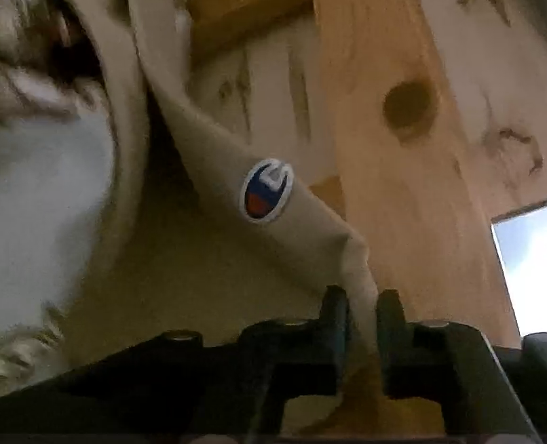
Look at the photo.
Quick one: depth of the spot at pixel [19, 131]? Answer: It's roughly 14.9 cm from the lens.
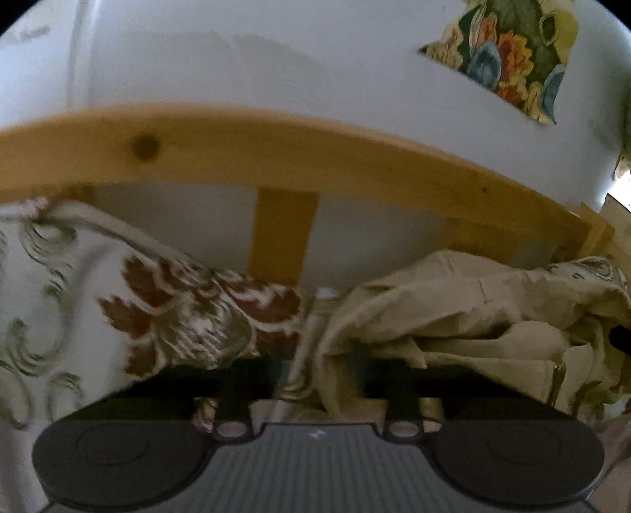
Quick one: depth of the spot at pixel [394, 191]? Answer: It's roughly 22.4 cm from the lens.
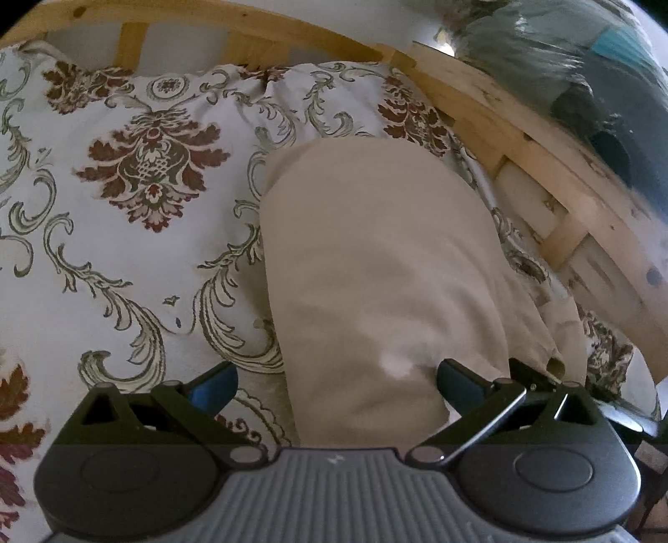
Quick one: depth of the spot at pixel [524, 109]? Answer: It's roughly 40.3 cm from the lens.
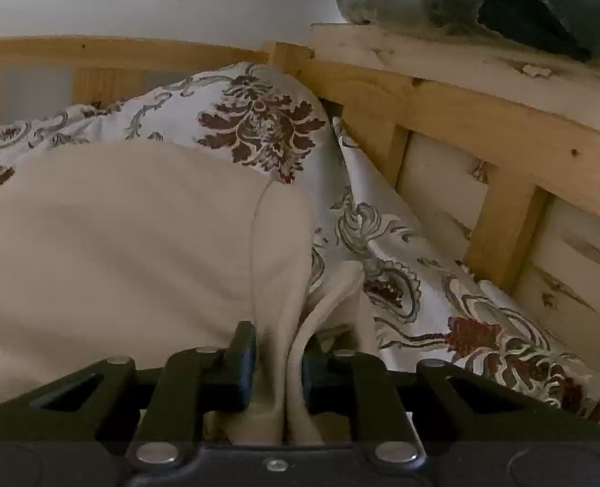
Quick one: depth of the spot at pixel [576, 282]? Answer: It's roughly 26.8 cm from the lens.
